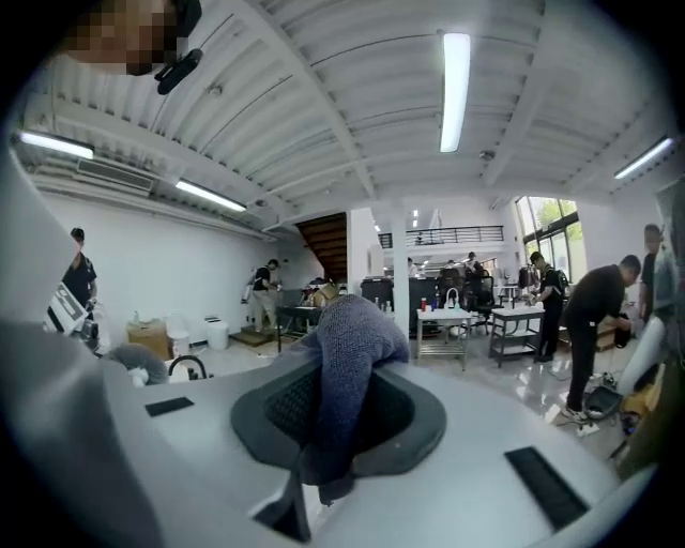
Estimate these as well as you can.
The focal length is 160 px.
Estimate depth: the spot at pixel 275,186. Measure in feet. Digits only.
8.0
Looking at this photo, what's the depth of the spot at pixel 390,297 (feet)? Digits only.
8.8
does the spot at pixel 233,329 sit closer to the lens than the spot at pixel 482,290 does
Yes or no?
No
